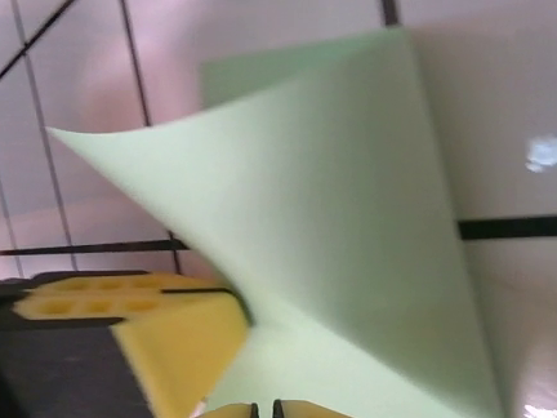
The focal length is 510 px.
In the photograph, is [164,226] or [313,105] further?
[164,226]

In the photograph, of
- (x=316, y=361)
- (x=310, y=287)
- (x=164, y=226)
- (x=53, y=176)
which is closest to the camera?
(x=310, y=287)

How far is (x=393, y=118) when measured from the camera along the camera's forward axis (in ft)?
0.34

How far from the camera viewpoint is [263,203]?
11.4 cm

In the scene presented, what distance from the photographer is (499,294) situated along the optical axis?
0.10m

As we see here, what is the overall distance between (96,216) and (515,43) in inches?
7.21

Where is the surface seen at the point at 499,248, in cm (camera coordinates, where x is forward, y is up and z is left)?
(9.6, -0.7, -4.1)

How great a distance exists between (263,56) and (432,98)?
1.91 inches

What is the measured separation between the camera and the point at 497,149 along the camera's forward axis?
0.308 ft

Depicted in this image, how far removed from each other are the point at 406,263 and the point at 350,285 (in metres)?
0.01

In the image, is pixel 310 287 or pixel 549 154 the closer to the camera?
pixel 549 154

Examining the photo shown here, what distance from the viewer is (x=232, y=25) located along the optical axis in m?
0.14

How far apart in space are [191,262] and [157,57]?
0.07 meters

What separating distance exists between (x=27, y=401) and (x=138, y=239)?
8.1 centimetres

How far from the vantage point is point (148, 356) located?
0.13 m

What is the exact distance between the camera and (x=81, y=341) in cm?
12.4

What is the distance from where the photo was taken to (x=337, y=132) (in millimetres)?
101

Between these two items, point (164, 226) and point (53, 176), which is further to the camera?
point (53, 176)

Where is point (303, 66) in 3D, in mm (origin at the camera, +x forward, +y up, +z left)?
(123, 33, -6)

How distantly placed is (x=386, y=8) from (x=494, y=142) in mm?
35

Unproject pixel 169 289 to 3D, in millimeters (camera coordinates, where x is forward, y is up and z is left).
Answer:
(153, -25, 33)

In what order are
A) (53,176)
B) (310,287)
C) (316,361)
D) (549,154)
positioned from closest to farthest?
(549,154) → (310,287) → (316,361) → (53,176)

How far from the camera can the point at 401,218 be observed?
0.10 meters
